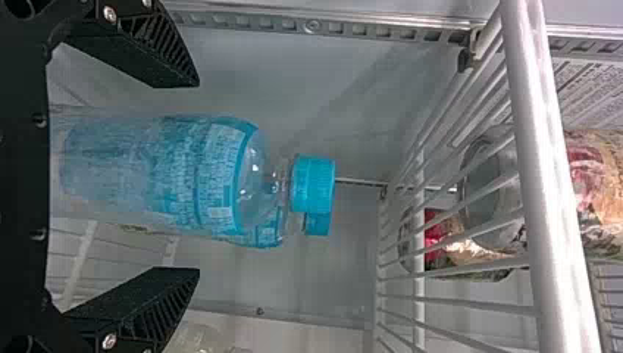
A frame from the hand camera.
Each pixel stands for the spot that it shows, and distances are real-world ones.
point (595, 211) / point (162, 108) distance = 12.7 inches.
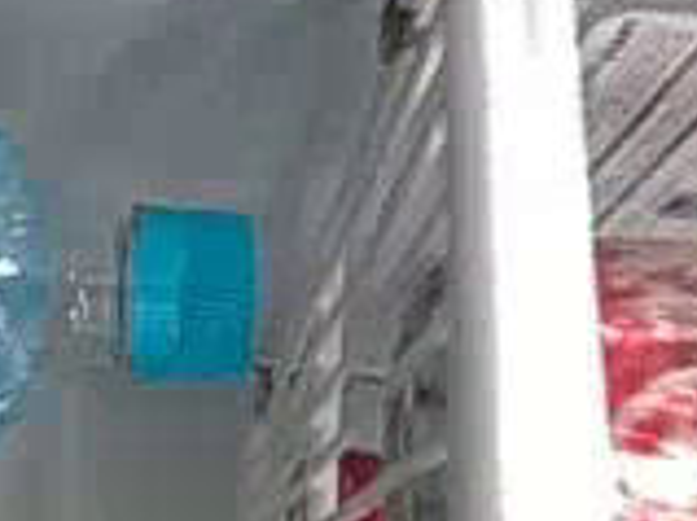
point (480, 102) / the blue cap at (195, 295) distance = 2.8 inches.
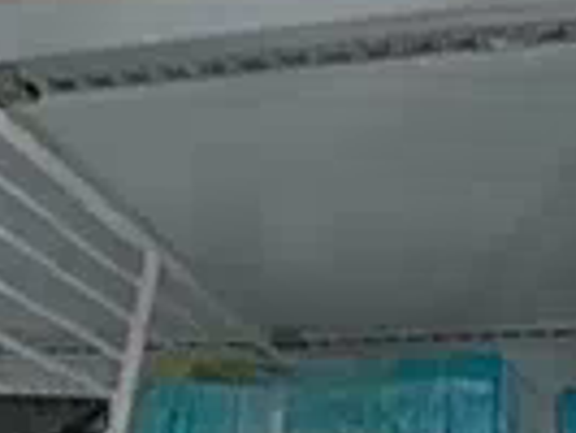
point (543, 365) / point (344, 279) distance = 5.4 inches.
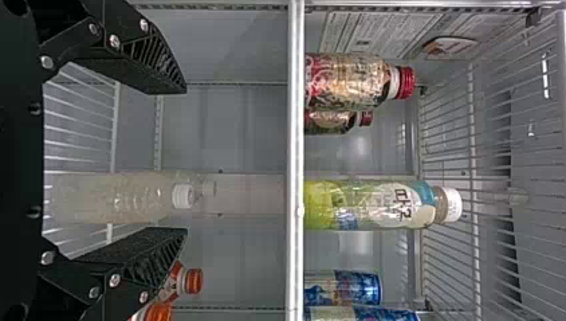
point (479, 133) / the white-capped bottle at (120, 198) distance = 20.4 inches.
